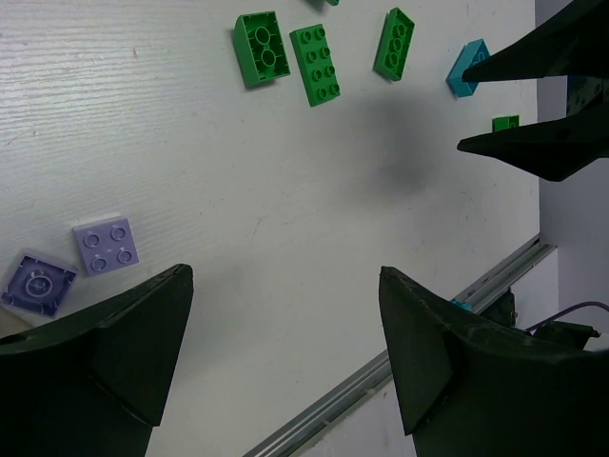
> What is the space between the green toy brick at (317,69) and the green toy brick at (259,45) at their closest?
approximately 2.4 cm
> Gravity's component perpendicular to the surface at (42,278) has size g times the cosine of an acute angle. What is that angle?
approximately 2 degrees
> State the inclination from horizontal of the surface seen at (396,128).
approximately 0 degrees
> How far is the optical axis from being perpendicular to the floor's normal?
approximately 52 degrees
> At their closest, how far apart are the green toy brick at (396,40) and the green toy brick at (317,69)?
approximately 5.7 cm
